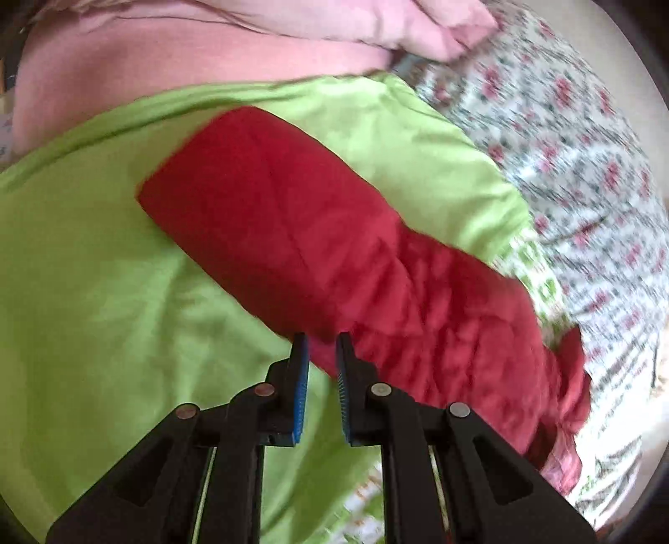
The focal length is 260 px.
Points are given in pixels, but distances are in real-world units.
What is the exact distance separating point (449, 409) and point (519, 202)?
1.161 ft

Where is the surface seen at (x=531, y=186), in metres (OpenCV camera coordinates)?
(0.331, -0.139, 0.290)

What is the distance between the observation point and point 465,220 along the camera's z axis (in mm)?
242

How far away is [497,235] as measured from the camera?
0.842 ft

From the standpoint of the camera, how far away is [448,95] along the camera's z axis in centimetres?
29.4

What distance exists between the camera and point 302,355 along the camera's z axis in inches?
3.85

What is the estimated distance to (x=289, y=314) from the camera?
4.99 inches

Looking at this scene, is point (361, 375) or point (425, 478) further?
point (361, 375)

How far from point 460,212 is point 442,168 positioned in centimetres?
5.7

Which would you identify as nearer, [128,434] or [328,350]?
[128,434]

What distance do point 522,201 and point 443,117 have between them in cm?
16.6

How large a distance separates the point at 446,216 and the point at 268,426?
242 mm

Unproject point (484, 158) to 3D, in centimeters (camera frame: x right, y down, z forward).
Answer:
(22.2, -15.8, 27.6)

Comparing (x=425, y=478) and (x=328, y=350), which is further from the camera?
(x=328, y=350)

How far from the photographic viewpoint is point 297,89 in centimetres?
21.6

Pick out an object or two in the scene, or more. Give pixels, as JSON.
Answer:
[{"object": "floral cover", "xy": [586, 168]}, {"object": "quilt", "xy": [209, 55]}, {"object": "plain green sheet", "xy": [105, 293]}]

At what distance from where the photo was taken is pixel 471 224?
0.799 feet

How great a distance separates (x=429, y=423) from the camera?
0.213 ft
